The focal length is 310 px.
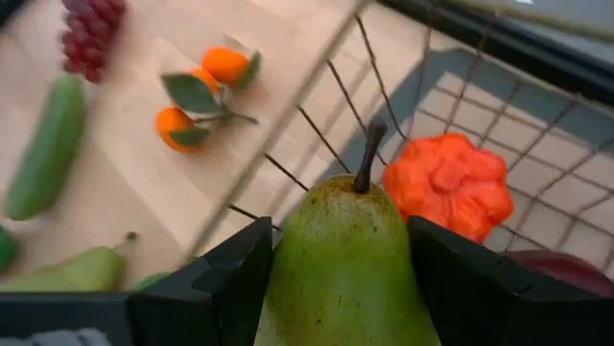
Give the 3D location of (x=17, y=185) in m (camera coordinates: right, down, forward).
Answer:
(-0.289, 0.010, 0.304)

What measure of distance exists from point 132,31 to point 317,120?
0.935 feet

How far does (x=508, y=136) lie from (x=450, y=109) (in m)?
0.048

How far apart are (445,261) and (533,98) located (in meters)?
0.228

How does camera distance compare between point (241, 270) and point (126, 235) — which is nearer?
point (241, 270)

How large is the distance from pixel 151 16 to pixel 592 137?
46.8cm

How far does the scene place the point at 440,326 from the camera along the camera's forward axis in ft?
0.270

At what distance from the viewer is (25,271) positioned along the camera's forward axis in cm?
31.2

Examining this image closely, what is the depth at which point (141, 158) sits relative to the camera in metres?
0.320

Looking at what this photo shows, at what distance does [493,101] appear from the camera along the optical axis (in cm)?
24.7

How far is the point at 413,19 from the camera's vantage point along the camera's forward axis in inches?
11.32

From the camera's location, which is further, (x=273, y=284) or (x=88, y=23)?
(x=88, y=23)

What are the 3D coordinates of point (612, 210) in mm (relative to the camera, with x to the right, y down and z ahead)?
(201, 24, 203)

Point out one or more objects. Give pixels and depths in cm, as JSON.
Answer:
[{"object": "green pear", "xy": [346, 259], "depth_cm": 8.2}]

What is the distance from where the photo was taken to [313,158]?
272 millimetres

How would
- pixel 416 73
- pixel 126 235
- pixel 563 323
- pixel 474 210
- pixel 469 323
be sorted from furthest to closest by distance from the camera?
pixel 126 235 → pixel 416 73 → pixel 474 210 → pixel 469 323 → pixel 563 323

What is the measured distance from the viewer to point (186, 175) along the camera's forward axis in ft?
0.982

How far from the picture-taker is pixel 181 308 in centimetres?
4.7
